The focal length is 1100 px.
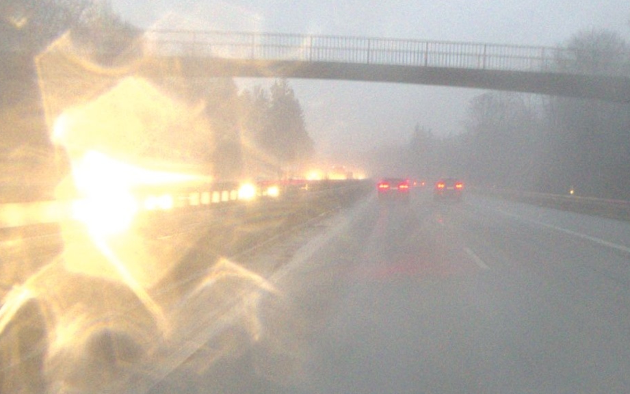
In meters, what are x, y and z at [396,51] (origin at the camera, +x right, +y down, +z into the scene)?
(3.37, -5.74, 45.57)

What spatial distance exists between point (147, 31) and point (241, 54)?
3.65 m

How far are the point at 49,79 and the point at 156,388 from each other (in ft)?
122

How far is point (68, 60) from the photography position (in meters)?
43.1

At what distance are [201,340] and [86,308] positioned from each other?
53.8 inches

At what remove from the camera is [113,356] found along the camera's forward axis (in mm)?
9778

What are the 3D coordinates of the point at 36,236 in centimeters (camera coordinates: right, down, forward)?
(-313, 42, 1291)

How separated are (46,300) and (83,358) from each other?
2099mm

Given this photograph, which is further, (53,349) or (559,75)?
(559,75)

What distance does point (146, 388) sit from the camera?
27.1 feet

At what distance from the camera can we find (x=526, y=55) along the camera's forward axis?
4199cm

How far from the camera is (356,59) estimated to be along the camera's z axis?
4225 centimetres

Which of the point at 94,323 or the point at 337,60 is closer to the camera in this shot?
the point at 94,323

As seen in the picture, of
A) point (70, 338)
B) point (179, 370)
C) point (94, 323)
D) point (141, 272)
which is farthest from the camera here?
point (141, 272)

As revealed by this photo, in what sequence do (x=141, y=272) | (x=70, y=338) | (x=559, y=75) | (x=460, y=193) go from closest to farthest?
(x=70, y=338)
(x=141, y=272)
(x=559, y=75)
(x=460, y=193)

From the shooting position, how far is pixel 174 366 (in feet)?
30.7

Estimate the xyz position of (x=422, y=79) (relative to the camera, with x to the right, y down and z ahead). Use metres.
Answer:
(4.17, -4.37, 42.73)

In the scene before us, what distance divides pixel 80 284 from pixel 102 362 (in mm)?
4125

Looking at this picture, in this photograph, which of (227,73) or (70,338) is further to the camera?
(227,73)

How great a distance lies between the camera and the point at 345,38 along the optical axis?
138 ft

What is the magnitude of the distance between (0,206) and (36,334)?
214cm

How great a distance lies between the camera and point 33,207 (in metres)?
12.8

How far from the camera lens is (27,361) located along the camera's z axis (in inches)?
351
